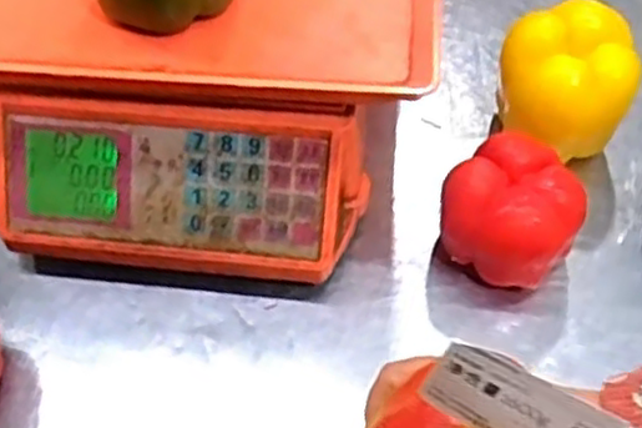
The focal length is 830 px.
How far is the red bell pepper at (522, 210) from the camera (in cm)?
50.4
